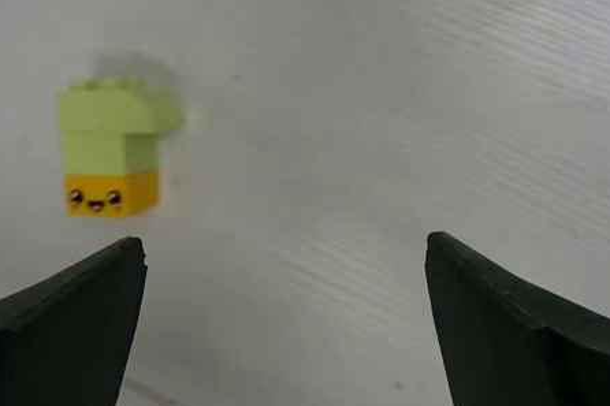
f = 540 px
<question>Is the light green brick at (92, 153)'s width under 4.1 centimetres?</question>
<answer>yes</answer>
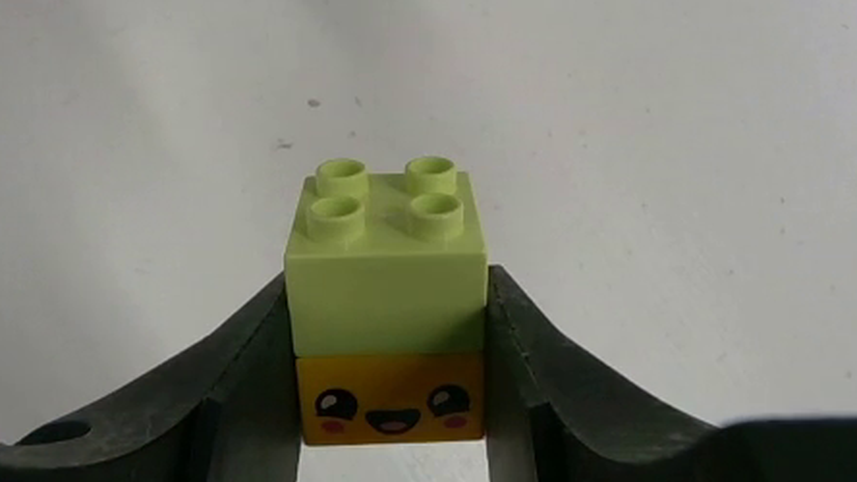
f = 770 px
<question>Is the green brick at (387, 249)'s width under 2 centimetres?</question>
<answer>no</answer>
